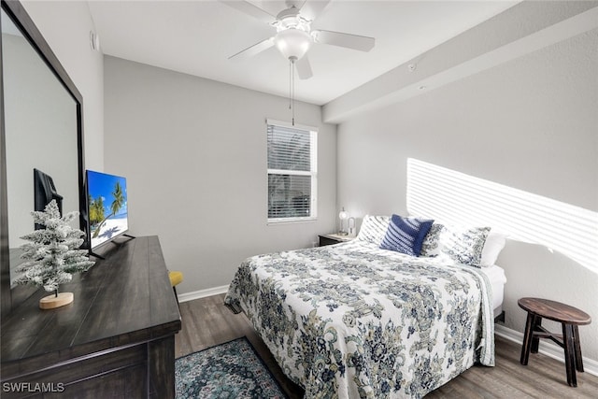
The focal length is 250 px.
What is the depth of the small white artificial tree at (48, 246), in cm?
77.5
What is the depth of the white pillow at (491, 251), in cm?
225.6
